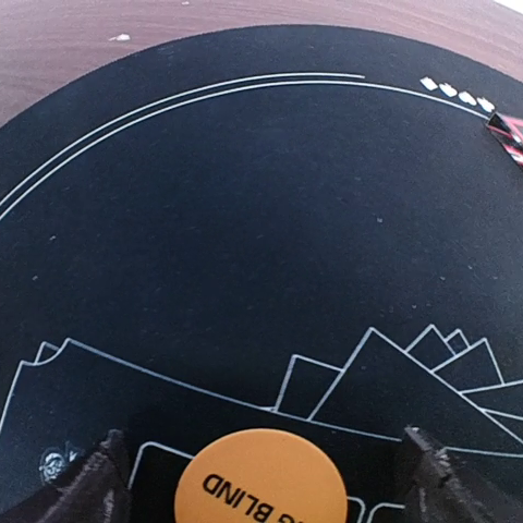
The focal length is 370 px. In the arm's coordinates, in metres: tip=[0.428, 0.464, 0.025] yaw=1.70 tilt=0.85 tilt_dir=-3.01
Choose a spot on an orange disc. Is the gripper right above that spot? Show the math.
Orange disc: pixel (259, 474)
Going straight down, the gripper lands at: (265, 456)
Offset right in the image ≈ -0.002 m
Offset up in the image ≈ -0.006 m
Image right, in the arm's axes = (cos(yaw), sin(yaw)) = (cos(1.70), sin(1.70)) = (-0.129, 0.992)
Image up, in the arm's axes = (-sin(yaw), cos(yaw)) = (-0.992, -0.129)
Move = offset right × image right + offset up × image up = -0.002 × (-0.129, 0.992) + (-0.006) × (-0.992, -0.129) = (0.006, -0.001) m
New position = tip + move = (0.428, 0.464) + (0.006, -0.001) = (0.434, 0.463) m
Length of the move = √(0.006² + (-0.001)²) = 0.006 m
Lined up (within 0.02 m)? 0.006 < 0.02, so yes
